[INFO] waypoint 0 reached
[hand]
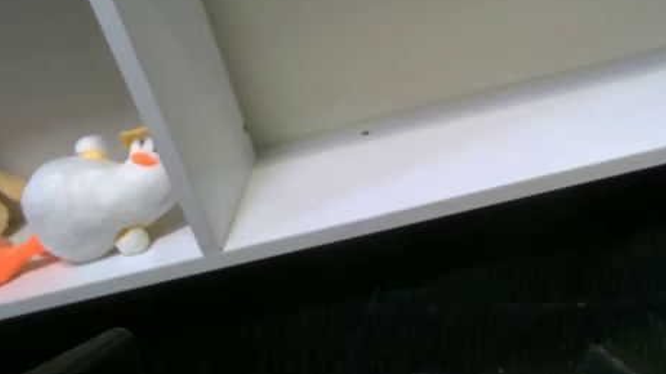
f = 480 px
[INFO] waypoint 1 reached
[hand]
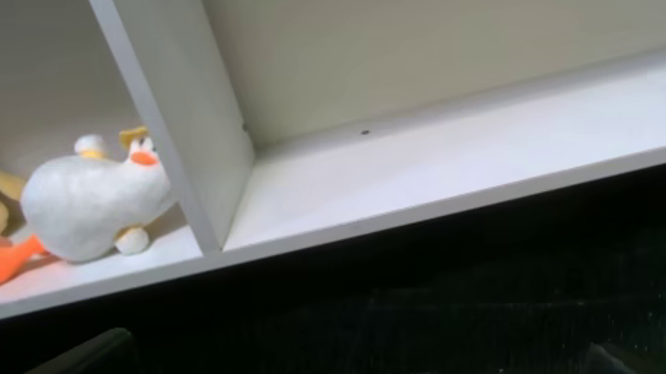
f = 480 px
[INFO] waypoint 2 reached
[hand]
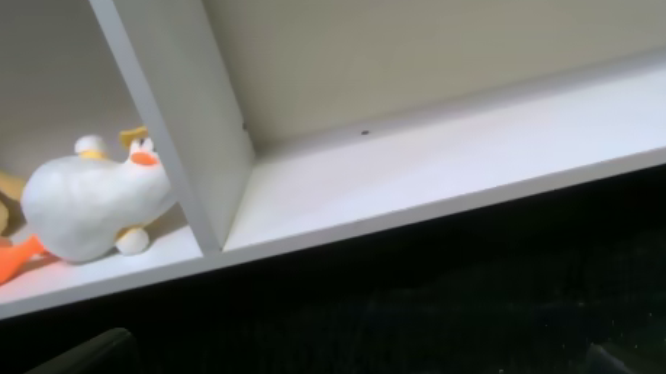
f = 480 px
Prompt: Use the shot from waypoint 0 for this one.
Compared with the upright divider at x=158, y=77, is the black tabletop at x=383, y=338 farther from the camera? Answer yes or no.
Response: Yes.

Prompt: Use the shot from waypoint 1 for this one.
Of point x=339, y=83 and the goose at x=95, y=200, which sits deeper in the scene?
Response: point x=339, y=83

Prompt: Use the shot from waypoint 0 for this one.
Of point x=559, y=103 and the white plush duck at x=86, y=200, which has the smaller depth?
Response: white plush duck at x=86, y=200

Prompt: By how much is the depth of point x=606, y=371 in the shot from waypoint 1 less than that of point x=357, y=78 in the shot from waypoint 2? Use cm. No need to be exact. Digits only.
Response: 39

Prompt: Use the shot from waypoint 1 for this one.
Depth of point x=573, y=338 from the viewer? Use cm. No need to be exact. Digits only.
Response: 29

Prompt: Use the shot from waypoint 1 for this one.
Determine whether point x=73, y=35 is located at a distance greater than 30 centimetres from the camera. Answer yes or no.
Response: Yes.

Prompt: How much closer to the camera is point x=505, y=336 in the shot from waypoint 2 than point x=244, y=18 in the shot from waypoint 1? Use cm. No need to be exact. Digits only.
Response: 13

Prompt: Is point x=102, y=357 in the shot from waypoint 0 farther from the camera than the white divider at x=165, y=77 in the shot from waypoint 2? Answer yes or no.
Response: No.

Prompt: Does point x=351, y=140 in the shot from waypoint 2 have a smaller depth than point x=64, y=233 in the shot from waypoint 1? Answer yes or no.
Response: No.

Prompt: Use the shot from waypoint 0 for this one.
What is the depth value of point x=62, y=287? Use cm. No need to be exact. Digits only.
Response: 34

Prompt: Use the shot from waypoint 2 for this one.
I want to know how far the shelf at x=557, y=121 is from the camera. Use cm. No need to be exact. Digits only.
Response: 37

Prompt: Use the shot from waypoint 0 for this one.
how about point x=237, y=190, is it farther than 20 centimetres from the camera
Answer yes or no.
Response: Yes.

